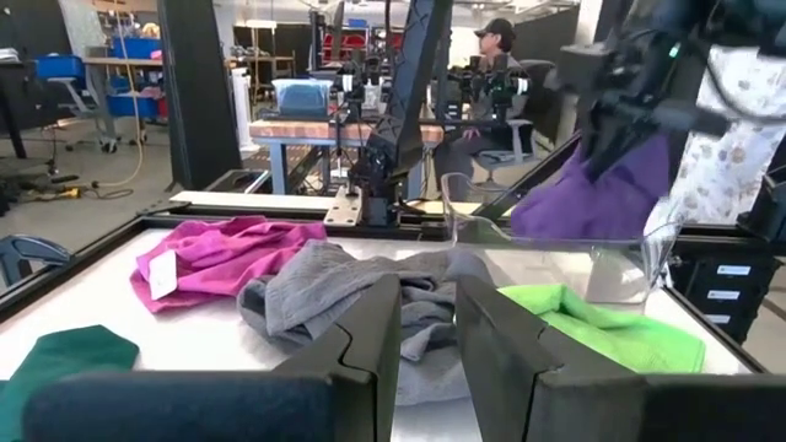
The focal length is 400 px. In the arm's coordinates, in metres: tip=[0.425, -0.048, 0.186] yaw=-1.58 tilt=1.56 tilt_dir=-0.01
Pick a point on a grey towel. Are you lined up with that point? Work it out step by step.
Grey towel: pixel (292, 305)
Spot straight below the gripper: below the picture
Offset right in the picture ~ -0.101 m
Offset up in the picture ~ 0.215 m
Picture right, in the arm's axes = (cos(yaw), sin(yaw)) = (cos(-1.58), sin(-1.58)) = (-0.009, -1.000)
Picture up, in the arm's axes = (-sin(yaw), cos(yaw)) = (1.000, -0.009)
Move = offset right * picture right + offset up * picture up = -0.101 * (-0.009, -1.000) + 0.215 * (1.000, -0.009) = (0.216, 0.099) m
New position = tip + move = (0.425, -0.048) + (0.216, 0.099) = (0.641, 0.051) m
Length of the move = sqrt(0.216**2 + 0.099**2) = 0.238 m
Lined up (within 0.02 m)? 0.238 >= 0.02, so no
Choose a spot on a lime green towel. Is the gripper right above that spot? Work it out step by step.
Lime green towel: pixel (647, 345)
Spot straight below the gripper: below the picture
Offset right in the picture ~ 0.234 m
Offset up in the picture ~ 0.217 m
Picture right, in the arm's axes = (cos(yaw), sin(yaw)) = (cos(-1.58), sin(-1.58)) = (-0.009, -1.000)
Picture up, in the arm's axes = (-sin(yaw), cos(yaw)) = (1.000, -0.009)
Move = offset right * picture right + offset up * picture up = 0.234 * (-0.009, -1.000) + 0.217 * (1.000, -0.009) = (0.215, -0.236) m
New position = tip + move = (0.425, -0.048) + (0.215, -0.236) = (0.640, -0.284) m
Length of the move = sqrt(0.215**2 + (-0.236)**2) = 0.319 m
Lined up (within 0.02 m)? 0.319 >= 0.02, so no
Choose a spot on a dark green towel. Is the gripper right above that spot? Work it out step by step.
Dark green towel: pixel (77, 350)
Spot straight below the gripper: below the picture
Offset right in the picture ~ -0.260 m
Offset up in the picture ~ 0.162 m
Picture right, in the arm's axes = (cos(yaw), sin(yaw)) = (cos(-1.58), sin(-1.58)) = (-0.009, -1.000)
Picture up, in the arm's axes = (-sin(yaw), cos(yaw)) = (1.000, -0.009)
Move = offset right * picture right + offset up * picture up = -0.260 * (-0.009, -1.000) + 0.162 * (1.000, -0.009) = (0.164, 0.259) m
New position = tip + move = (0.425, -0.048) + (0.164, 0.259) = (0.589, 0.211) m
Length of the move = sqrt(0.164**2 + 0.259**2) = 0.307 m
Lined up (within 0.02 m)? 0.307 >= 0.02, so no
